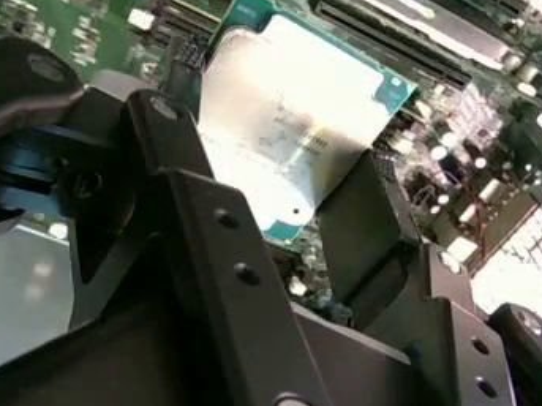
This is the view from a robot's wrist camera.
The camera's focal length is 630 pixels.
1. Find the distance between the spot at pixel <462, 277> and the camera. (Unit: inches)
5.0 inches
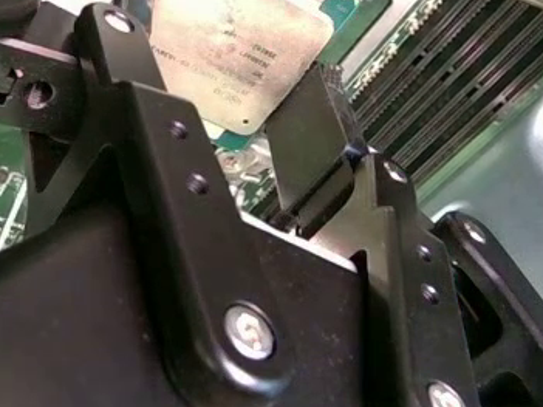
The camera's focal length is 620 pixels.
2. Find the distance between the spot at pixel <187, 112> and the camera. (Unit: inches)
3.7 inches
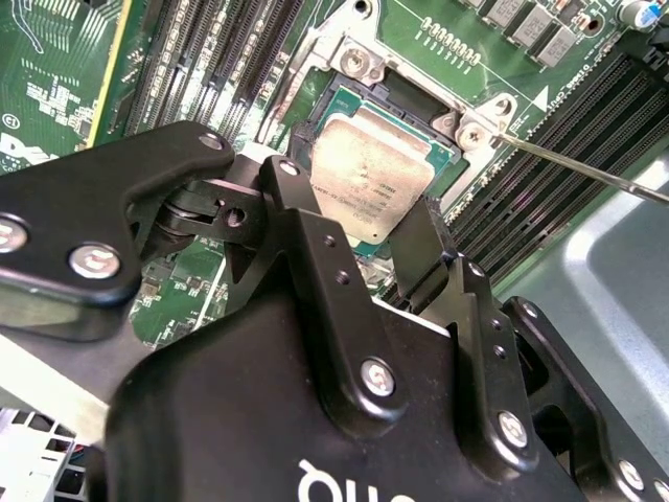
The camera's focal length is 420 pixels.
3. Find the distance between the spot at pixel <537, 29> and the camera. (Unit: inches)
4.7 inches
